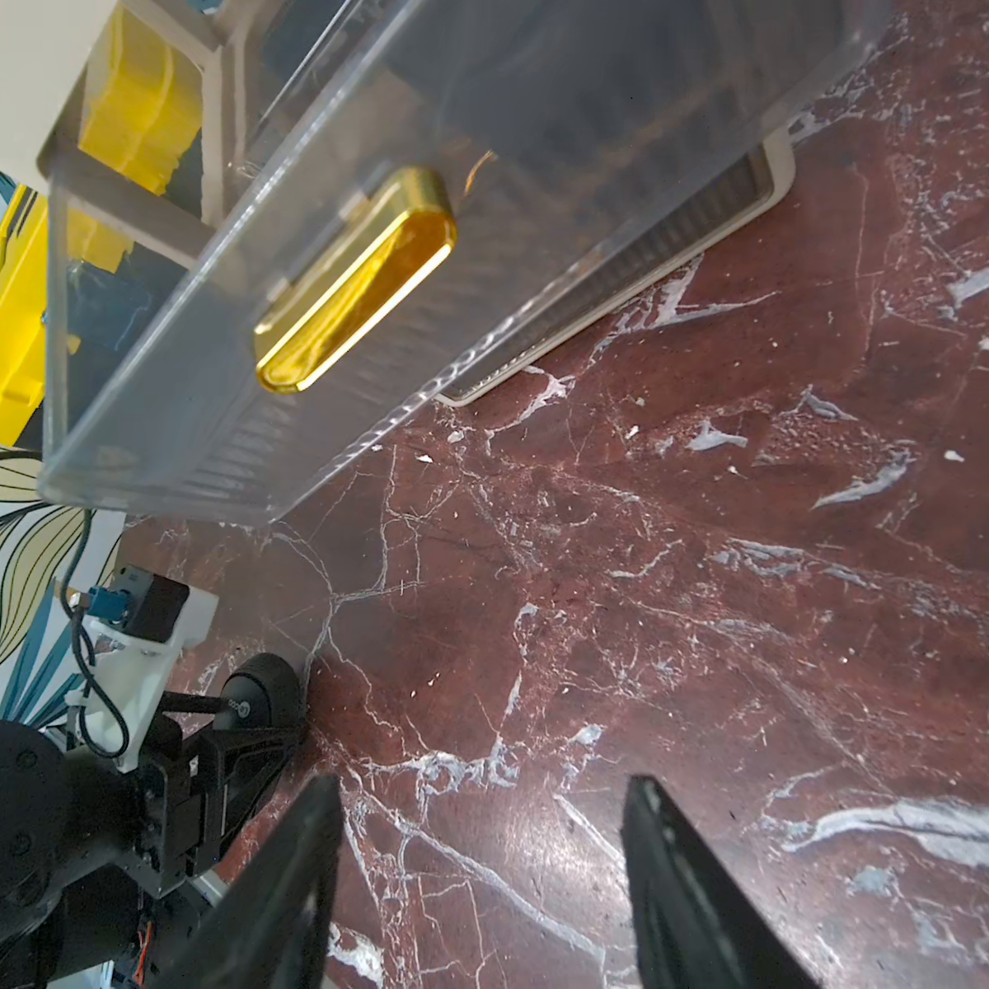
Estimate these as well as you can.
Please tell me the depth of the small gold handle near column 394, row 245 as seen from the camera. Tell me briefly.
The depth is 9.2 centimeters.
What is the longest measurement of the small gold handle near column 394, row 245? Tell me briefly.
I make the small gold handle near column 394, row 245 about 4.9 centimeters.
